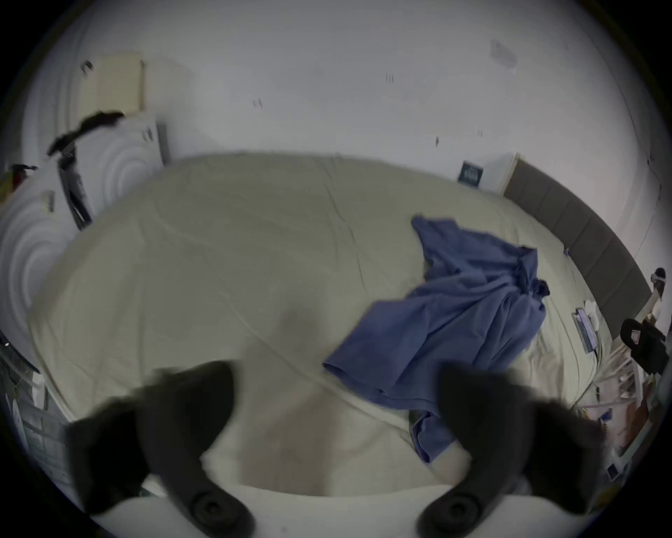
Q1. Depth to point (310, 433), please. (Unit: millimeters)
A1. About 144mm

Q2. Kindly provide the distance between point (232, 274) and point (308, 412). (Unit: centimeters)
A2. About 21.3cm

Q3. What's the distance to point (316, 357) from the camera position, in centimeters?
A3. About 20.2cm

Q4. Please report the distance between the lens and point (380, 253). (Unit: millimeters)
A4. About 339mm

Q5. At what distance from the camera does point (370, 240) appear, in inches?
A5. About 14.3in

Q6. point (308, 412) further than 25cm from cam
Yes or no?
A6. No

